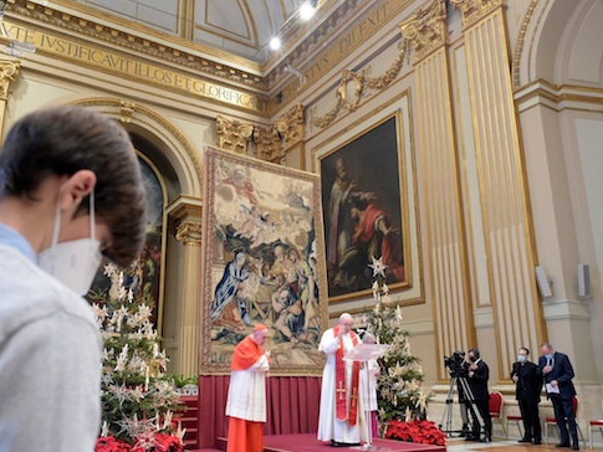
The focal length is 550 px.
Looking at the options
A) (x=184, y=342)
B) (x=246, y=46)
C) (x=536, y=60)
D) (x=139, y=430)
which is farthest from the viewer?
(x=246, y=46)

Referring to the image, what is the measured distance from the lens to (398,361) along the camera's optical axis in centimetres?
809

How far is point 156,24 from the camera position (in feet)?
50.1

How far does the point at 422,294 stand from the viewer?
10.8m

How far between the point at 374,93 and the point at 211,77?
5021mm

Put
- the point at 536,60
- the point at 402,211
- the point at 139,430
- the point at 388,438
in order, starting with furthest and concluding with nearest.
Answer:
the point at 402,211 > the point at 536,60 > the point at 388,438 > the point at 139,430

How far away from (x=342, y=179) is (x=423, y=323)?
4140 mm

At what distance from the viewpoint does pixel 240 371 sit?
6.51 metres

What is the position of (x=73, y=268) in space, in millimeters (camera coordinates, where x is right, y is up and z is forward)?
(-384, -72, 911)

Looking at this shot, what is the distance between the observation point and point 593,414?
8182 mm

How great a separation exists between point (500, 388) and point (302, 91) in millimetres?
9367

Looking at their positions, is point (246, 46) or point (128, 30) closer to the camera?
point (128, 30)

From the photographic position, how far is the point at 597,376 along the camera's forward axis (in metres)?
8.47

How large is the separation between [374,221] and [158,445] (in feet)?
23.7

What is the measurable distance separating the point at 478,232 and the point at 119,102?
9.15 metres

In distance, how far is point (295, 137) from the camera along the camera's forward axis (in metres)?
15.1

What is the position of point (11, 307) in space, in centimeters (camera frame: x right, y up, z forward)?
(-32, -9, 59)

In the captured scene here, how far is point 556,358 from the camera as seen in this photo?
7887 millimetres

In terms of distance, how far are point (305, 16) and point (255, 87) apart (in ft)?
8.91

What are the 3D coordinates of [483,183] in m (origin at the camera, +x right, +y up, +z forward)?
(3.15, 0.74, 9.89)

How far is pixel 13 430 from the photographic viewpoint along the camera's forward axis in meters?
0.53

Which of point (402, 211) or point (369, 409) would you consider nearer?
point (369, 409)

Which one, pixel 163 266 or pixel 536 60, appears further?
pixel 163 266
